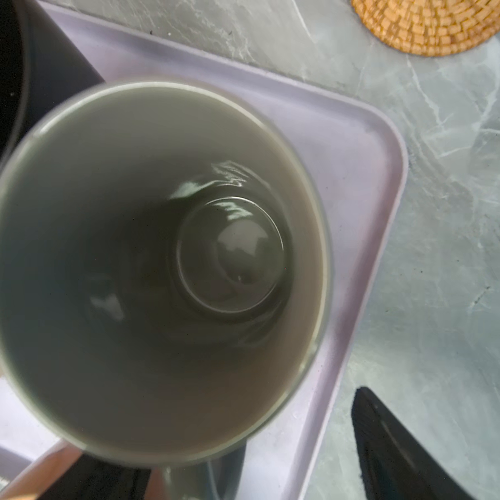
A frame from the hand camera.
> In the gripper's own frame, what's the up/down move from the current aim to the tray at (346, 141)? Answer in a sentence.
It's 62 mm up.
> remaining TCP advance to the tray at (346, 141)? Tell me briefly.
Approximately 114 mm.
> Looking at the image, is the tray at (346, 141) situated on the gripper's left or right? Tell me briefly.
Easy: right.
